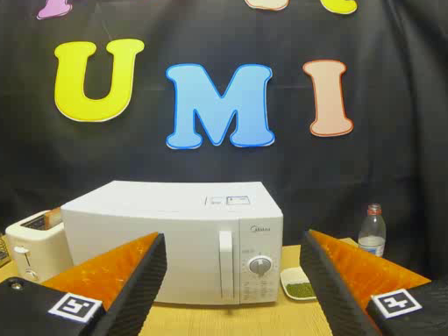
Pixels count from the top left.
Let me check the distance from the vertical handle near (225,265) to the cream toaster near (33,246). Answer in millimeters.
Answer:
378
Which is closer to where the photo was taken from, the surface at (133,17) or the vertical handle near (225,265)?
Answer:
vertical handle near (225,265)
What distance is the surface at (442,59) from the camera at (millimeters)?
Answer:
638
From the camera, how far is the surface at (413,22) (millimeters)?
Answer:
715
